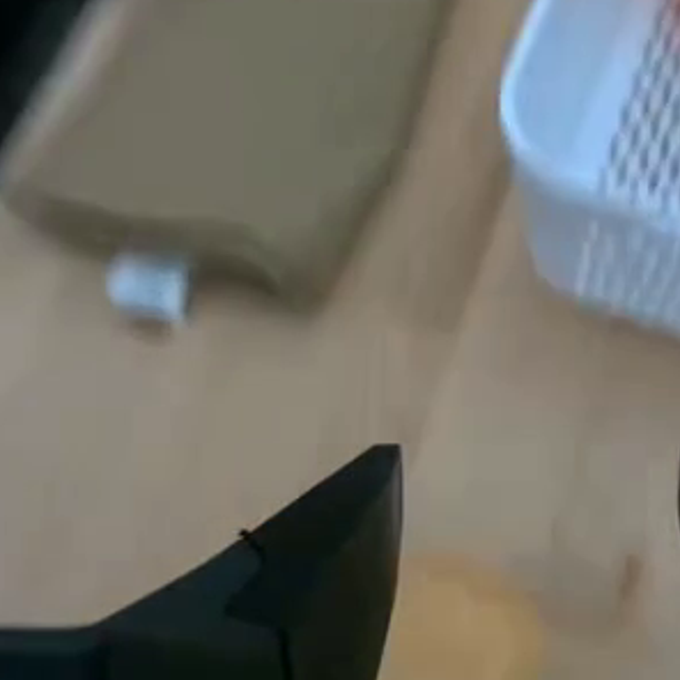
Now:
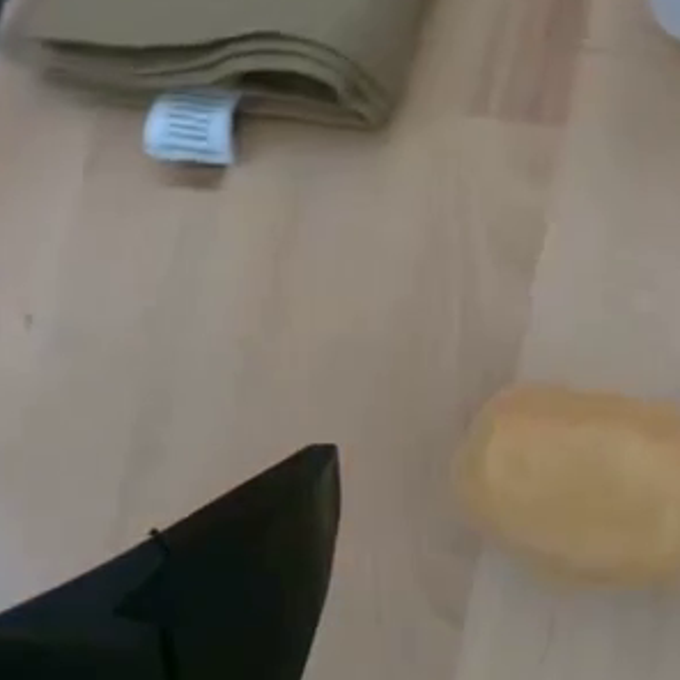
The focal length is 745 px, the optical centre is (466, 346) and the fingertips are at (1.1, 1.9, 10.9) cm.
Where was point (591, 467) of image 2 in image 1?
[435, 617]
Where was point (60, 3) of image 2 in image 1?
[66, 169]
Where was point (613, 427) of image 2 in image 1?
[460, 585]
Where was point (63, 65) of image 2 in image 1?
[53, 216]
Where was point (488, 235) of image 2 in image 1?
[382, 413]
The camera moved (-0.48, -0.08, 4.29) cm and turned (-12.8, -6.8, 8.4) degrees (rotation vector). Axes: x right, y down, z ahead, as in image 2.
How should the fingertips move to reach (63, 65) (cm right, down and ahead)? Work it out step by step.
Match in image 1: (53, 216)
Lens distortion: small
Without the rotation = (53, 216) rotated by (12.8, 6.8, -8.4) degrees = (117, 106)
Parallax in x = 117 - 63 = 54 px
Pixels from centre = 117 - 466 = -349 px
Depth = (focal length * move right - pixels from centre * move ahead) / parallax = (745 * (-0.48) - (-349) * 4.29) / 54 = (-357.6 - (-1497.21)) / 54 = 1139.61 / 54 = 21.1 cm
Right of the camera = (x - centre x) * depth / focal length = (63 - 466) * 21.1 / 745 = -11.4 cm
Down from the camera = (y - centre y) * depth / focal length = (65 - 346) * 21.1 / 745 = -8.0 cm
Offset = (right, down, depth) - fingertips = (-11.4, -8.0, 21.1) - (1.1, 1.9, 10.9) = (-12.5, -9.9, 10.2) cm
Is that point where the fingertips would close? no
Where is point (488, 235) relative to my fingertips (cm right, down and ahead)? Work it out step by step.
Match in image 1: (382, 413)
Lens distortion: small
Without the rotation = (382, 413) rotated by (12.8, 6.8, -8.4) degrees = (469, 251)
Parallax in x = 469 - 488 = -19 px
Pixels from centre = 469 - 466 = 3 px
Depth = (focal length * move right - pixels from centre * move ahead) / parallax = (745 * (-0.48) - 3 * 4.29) / (-19) = (-357.6 - 12.87) / (-19) = -370.47 / (-19) = 19.5 cm
Right of the camera = (x - centre x) * depth / focal length = (488 - 466) * 19.5 / 745 = 0.6 cm
Down from the camera = (y - centre y) * depth / focal length = (235 - 346) * 19.5 / 745 = -2.9 cm
Offset = (right, down, depth) - fingertips = (0.6, -2.9, 19.5) - (1.1, 1.9, 10.9) = (-0.5, -4.8, 8.6) cm
Is that point where the fingertips would close? no
